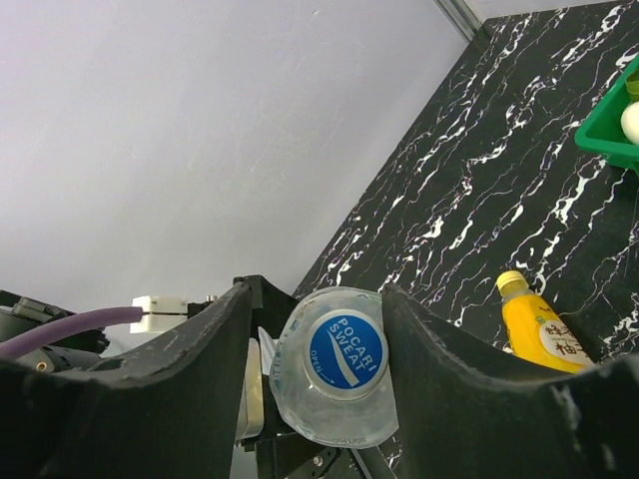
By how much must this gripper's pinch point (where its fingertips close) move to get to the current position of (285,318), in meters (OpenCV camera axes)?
(-0.022, 0.028, 0.098)

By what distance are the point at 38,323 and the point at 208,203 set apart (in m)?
0.532

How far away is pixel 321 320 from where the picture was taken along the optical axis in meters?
0.149

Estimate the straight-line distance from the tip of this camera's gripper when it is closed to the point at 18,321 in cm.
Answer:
21.9

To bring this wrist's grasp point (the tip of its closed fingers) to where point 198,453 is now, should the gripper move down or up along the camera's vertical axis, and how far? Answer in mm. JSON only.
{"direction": "down", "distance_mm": 24}

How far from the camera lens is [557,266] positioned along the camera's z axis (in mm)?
450

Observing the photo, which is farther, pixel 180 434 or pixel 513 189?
pixel 513 189

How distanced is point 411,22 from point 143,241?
0.679m

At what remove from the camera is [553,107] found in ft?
1.824

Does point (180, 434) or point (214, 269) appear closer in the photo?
point (180, 434)

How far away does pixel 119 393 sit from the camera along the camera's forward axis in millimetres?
49

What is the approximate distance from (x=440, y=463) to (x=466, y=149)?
25.46 inches

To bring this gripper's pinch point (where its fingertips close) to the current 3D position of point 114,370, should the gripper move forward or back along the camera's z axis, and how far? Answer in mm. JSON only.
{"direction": "back", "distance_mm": 79}

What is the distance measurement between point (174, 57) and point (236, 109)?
0.424ft

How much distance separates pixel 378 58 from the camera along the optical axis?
77.1 cm

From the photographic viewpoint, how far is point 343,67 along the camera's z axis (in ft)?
2.473

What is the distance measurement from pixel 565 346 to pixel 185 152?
2.134ft

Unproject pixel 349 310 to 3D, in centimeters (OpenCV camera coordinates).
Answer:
(1.0, 2.6, 15.0)

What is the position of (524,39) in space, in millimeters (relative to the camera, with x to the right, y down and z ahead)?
(346, -352, 665)

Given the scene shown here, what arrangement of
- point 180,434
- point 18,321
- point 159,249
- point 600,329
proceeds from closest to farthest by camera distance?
point 180,434 → point 18,321 → point 600,329 → point 159,249

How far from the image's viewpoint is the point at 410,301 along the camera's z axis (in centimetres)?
12.0

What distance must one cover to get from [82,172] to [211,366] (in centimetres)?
71.4

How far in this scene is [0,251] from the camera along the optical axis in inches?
26.36

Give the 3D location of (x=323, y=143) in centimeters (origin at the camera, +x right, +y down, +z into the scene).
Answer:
(0.1, -20.5, 79.8)

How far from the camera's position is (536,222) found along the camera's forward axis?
19.54 inches

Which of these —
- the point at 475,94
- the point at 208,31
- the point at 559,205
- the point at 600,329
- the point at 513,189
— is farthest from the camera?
the point at 475,94

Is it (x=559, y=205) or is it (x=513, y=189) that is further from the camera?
(x=513, y=189)
